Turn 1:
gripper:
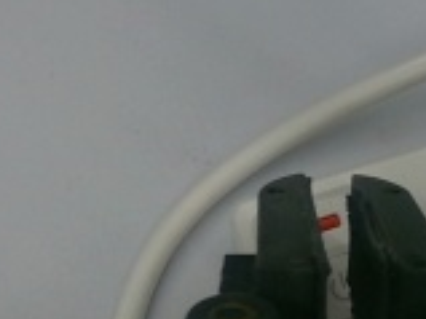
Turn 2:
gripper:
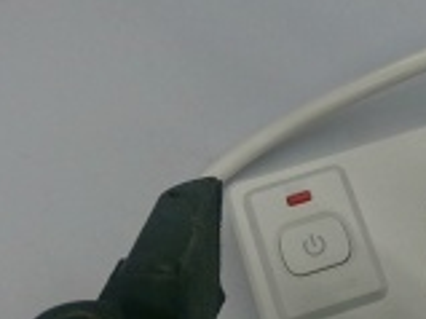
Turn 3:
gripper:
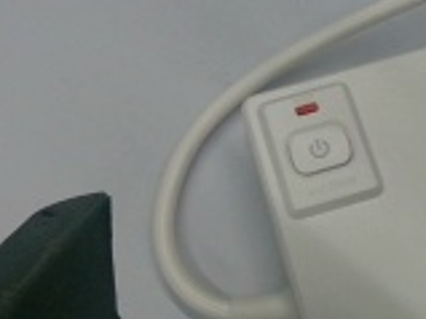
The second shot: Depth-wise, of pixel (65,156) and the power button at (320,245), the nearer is the power button at (320,245).
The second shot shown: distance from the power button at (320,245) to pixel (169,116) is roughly 8 cm
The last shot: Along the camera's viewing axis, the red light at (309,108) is 18 cm out.
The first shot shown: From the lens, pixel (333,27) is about 17 cm away.
